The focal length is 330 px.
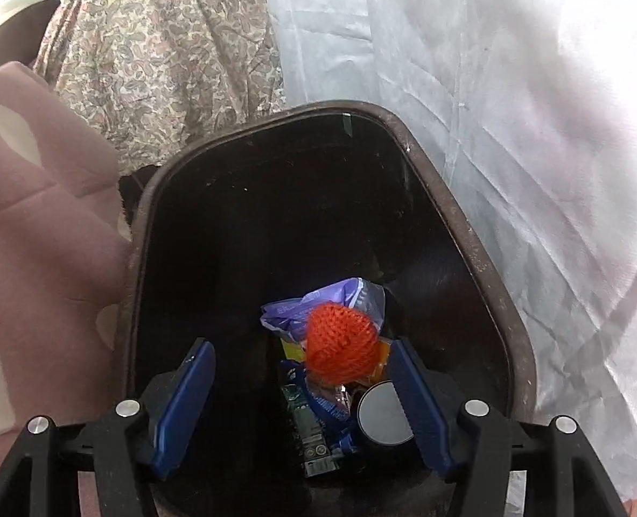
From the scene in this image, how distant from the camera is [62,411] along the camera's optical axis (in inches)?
5.06

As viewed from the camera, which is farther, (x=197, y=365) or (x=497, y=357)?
(x=497, y=357)

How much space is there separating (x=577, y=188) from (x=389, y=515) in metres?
0.158

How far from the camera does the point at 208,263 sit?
317 millimetres

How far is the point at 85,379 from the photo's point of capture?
0.549ft

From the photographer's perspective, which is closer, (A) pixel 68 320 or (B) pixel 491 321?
(B) pixel 491 321

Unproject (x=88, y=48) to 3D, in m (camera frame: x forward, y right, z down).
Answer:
(0.443, -0.456, -0.426)

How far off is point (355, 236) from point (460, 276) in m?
0.191

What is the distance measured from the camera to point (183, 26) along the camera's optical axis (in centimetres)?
51.5

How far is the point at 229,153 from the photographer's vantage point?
0.910ft

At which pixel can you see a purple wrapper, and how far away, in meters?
(328, 296), 0.360 meters

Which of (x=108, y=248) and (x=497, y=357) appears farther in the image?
(x=108, y=248)

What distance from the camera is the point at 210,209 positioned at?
30.2cm

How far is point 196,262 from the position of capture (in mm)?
293

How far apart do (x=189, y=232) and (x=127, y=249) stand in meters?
0.063

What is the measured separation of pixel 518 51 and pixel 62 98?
774mm

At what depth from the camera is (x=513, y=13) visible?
0.330ft

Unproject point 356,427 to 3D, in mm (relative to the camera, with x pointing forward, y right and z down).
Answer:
(312, 41, 176)

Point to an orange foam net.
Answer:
(342,338)

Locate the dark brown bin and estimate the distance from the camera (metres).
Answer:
[474, 255], 0.157 metres
